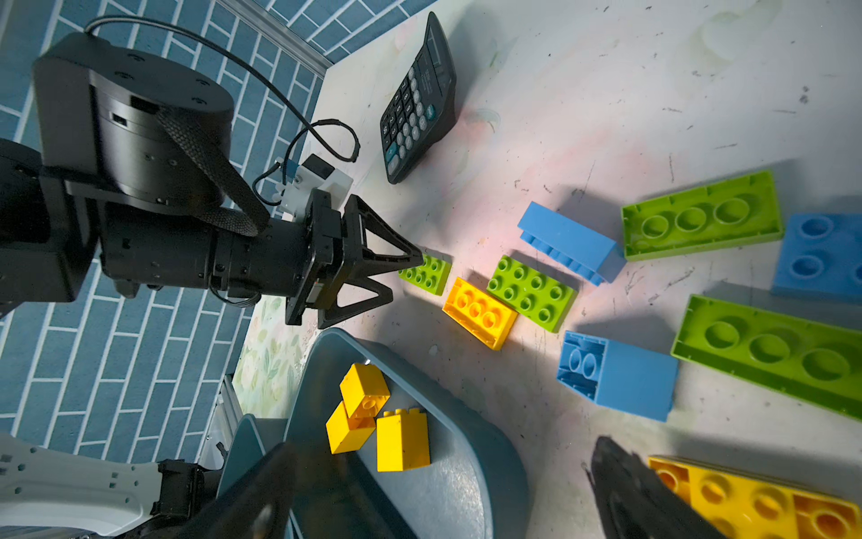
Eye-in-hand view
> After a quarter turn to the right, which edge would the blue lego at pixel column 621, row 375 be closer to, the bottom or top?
Bottom
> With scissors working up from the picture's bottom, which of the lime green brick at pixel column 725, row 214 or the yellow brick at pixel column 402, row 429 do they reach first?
The yellow brick
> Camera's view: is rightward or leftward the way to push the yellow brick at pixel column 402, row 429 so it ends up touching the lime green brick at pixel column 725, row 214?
Rightward
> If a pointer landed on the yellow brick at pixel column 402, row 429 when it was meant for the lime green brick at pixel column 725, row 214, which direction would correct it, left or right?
Right
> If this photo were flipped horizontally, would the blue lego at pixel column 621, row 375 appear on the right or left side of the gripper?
Left
